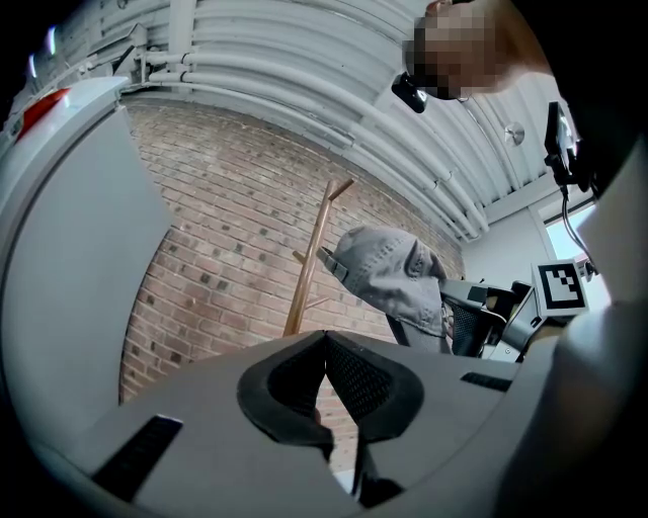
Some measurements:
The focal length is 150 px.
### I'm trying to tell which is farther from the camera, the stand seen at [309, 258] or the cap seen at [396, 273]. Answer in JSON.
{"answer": "stand"}

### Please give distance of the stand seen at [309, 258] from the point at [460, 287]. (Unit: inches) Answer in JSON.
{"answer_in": 11.9}

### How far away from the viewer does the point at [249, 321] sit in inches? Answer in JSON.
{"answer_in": 21.9}

